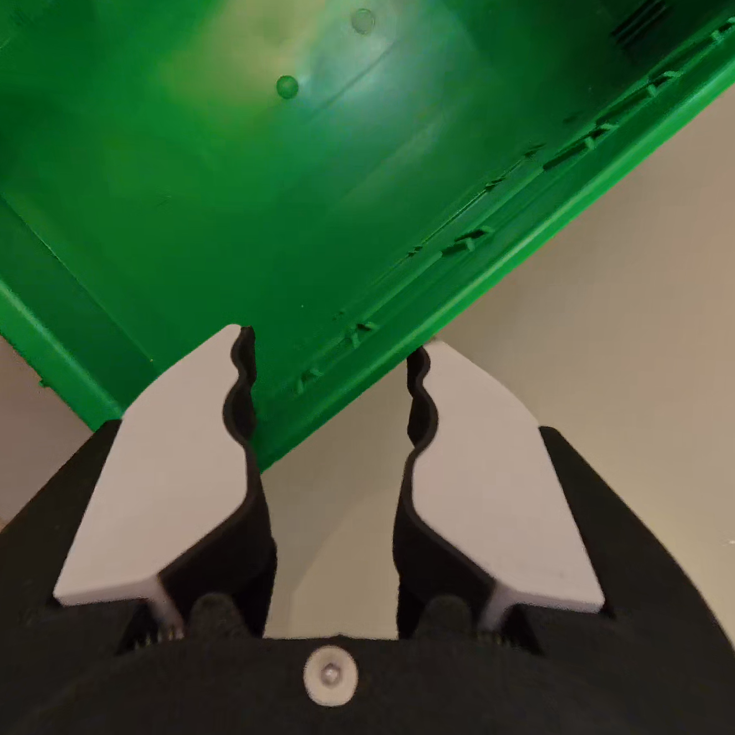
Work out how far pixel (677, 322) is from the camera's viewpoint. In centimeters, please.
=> approx. 23.6 centimeters
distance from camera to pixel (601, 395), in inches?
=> approx. 9.3 inches
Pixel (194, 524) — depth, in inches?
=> approx. 2.7 inches
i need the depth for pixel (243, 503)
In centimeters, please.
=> approx. 7.1 centimeters
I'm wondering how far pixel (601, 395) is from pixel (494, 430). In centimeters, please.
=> approx. 17.1 centimeters
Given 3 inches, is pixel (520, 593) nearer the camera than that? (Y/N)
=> Y
